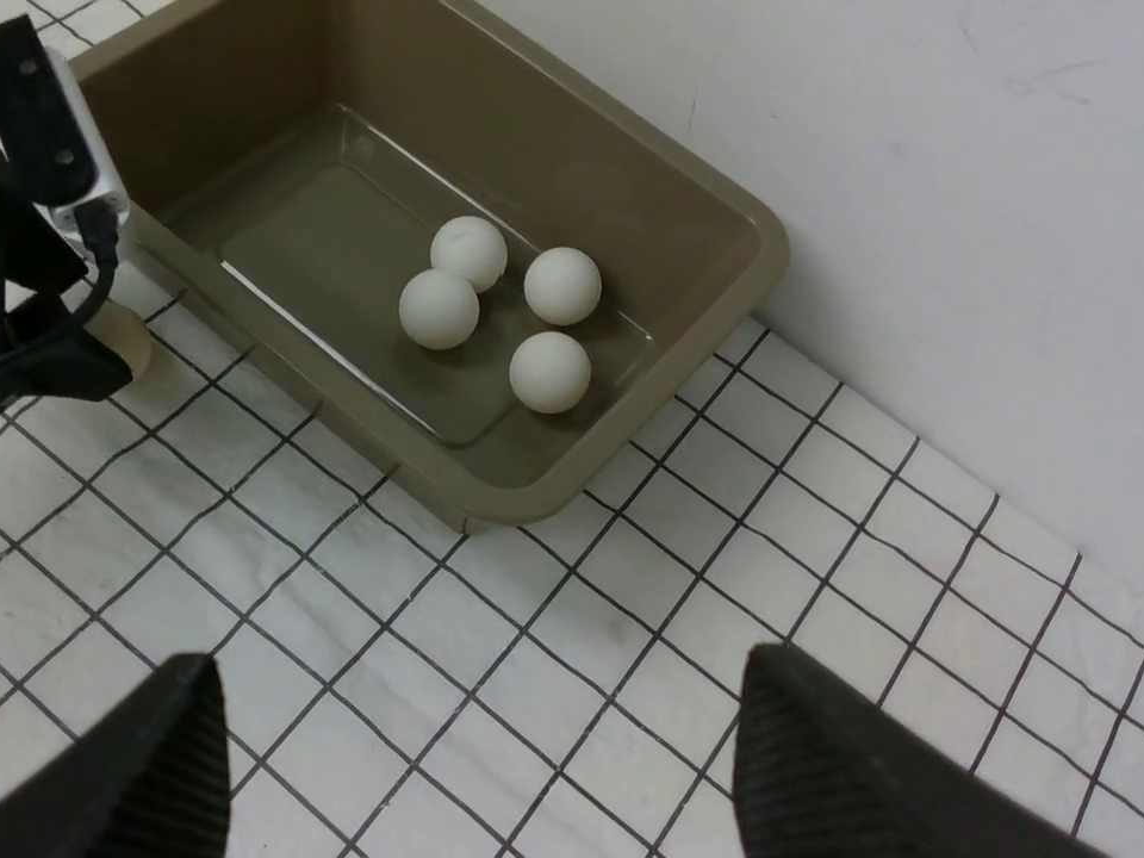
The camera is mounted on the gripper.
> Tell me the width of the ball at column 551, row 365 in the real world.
4.0 centimeters
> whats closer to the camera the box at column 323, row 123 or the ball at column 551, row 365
The nearer one is the ball.
